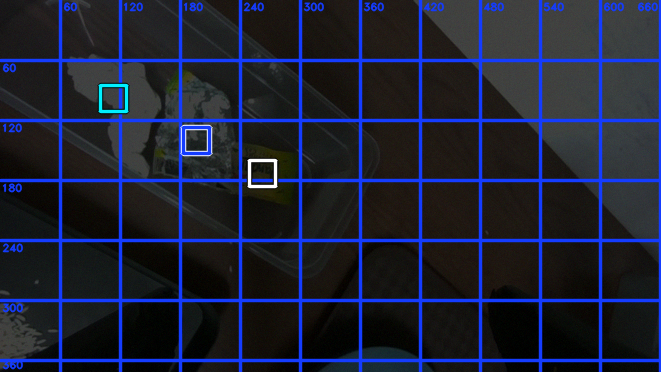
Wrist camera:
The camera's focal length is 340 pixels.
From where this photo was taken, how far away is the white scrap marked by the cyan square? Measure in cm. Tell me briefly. 27.5 cm.
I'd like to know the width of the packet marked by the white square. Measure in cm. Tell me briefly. 6.4 cm
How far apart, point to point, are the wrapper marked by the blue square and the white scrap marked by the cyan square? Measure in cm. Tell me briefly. Best guess: 7.1 cm.
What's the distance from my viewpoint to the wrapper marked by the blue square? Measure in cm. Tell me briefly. 29.8 cm from the camera.
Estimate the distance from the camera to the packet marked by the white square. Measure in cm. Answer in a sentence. I'd estimate 33.1 cm.
